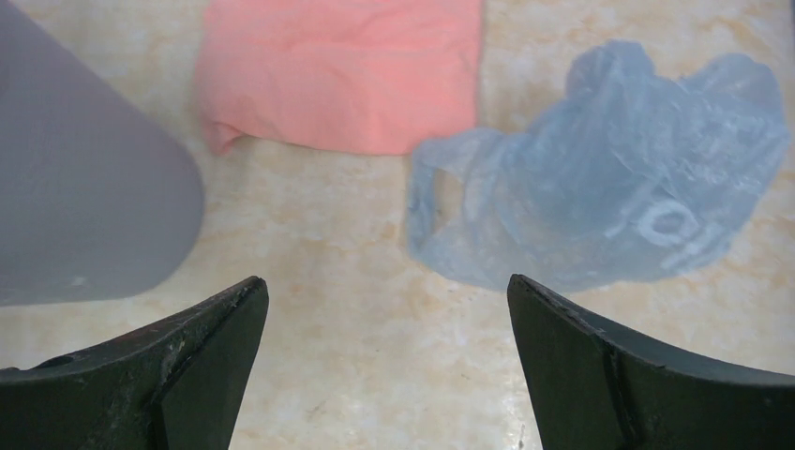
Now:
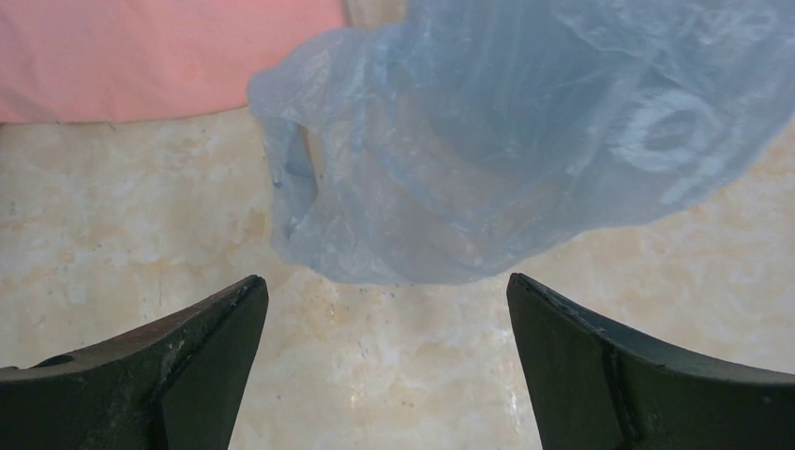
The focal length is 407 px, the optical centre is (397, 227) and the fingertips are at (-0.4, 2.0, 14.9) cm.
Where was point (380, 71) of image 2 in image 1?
[509, 157]
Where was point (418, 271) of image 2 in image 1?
[498, 281]
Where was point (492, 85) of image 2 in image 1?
[571, 177]
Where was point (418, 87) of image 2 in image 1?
[529, 169]
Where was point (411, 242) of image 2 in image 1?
[500, 260]
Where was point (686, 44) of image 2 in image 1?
[680, 177]
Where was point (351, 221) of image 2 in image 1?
[470, 239]
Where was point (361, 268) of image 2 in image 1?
[465, 272]
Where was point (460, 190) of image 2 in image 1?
[538, 233]
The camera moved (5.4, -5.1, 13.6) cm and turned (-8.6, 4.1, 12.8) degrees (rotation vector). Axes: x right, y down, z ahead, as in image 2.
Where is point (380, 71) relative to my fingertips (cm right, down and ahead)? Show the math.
Match in image 1: (509, 157)
Lens distortion: small
Without the rotation = (509, 157) rotated by (8.6, -4.1, -12.8) degrees = (457, 73)
Shift in x = 457 - 380 = 77 px
Pixels from centre = 457 - 397 = 60 px
Depth = (focal length · move right - pixels from centre · move ahead) / shift = (407 · 5.4 - 60 · 13.6) / 77 = (2197.8 - 816) / 77 = 1381.8 / 77 = 17.9 cm
Right of the camera = (x - centre x) · depth / focal length = (380 - 397) · 17.9 / 407 = -0.7 cm
Down from the camera = (y - centre y) · depth / focal length = (71 - 227) · 17.9 / 407 = -6.9 cm
Offset = (right, down, depth) - fingertips = (-0.7, -6.9, 17.9) - (-0.4, 2.0, 14.9) = (-0.3, -8.9, 3.0) cm
Between the fingers? no
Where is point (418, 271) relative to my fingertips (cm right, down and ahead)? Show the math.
Match in image 1: (498, 281)
Lens distortion: small
Without the rotation = (498, 281) rotated by (8.6, -4.1, -12.8) degrees = (470, 200)
Shift in y = 200 - 271 = -71 px
Pixels from centre = 200 - 227 = -27 px
Depth = (focal length · move down - pixels from centre · move ahead) / shift = (407 · (-5.1) - (-27) · 13.6) / (-71) = (-2075.7 - (-367.2)) / (-71) = -1708.5 / (-71) = 24.1 cm
Right of the camera = (x - centre x) · depth / focal length = (418 - 397) · 24.1 / 407 = 1.2 cm
Down from the camera = (y - centre y) · depth / focal length = (271 - 227) · 24.1 / 407 = 2.6 cm
Offset = (right, down, depth) - fingertips = (1.2, 2.6, 24.1) - (-0.4, 2.0, 14.9) = (1.6, 0.6, 9.2) cm
Between the fingers? no
